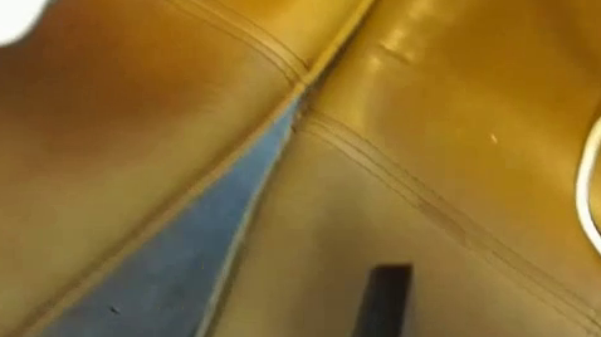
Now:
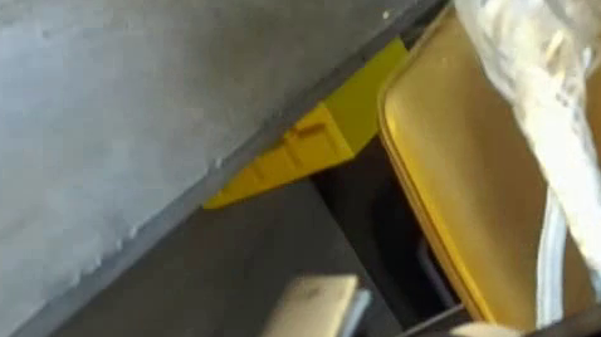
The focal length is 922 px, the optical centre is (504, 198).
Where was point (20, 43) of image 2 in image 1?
out of view
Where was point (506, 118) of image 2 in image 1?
out of view
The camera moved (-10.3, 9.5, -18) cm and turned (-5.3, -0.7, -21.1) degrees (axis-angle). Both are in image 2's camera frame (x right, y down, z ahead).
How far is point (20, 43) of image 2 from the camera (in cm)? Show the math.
In image 1: out of view, so can't triangulate
Estimated depth ≈ 54.4 cm
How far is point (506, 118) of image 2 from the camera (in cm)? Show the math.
In image 1: out of view, so can't triangulate
Estimated depth ≈ 55.5 cm
